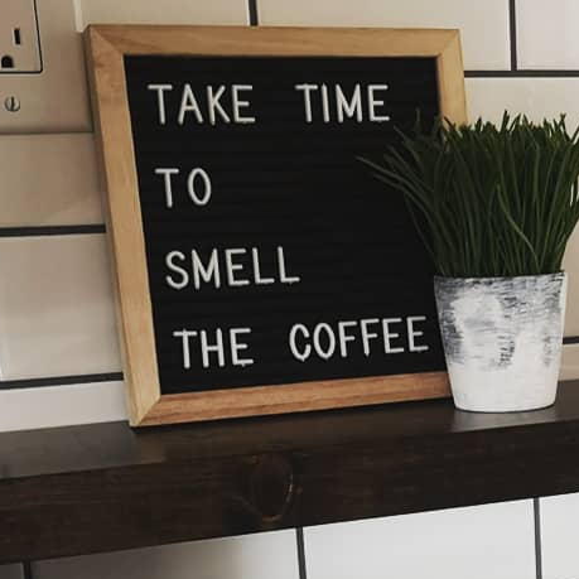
Operator: the depth at the white ceramic planter @ (x=502, y=339)?
Robot: 115.8 cm, roughly.
Operator: the depth at the surface at (x=228, y=485)?
Robot: 105.4 cm, roughly.
Operator: the depth at the dark stained wood shelf @ (x=419, y=463)?
Robot: 109.0 cm, roughly.
